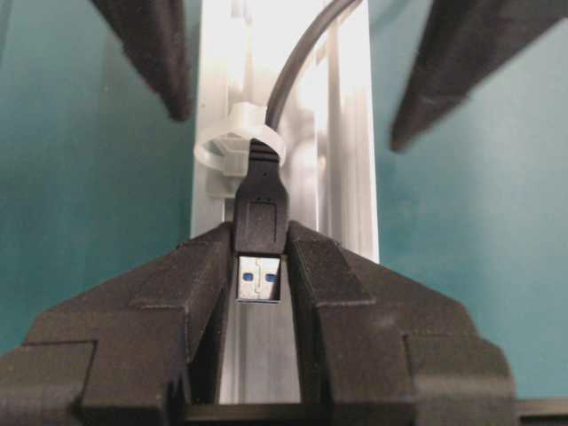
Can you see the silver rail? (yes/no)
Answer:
Yes.
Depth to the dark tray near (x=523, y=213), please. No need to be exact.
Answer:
No dark tray visible.
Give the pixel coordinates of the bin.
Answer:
Not visible.
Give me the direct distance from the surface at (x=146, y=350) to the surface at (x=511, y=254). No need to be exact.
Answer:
159 millimeters.
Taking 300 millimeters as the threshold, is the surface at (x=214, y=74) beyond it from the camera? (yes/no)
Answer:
No.
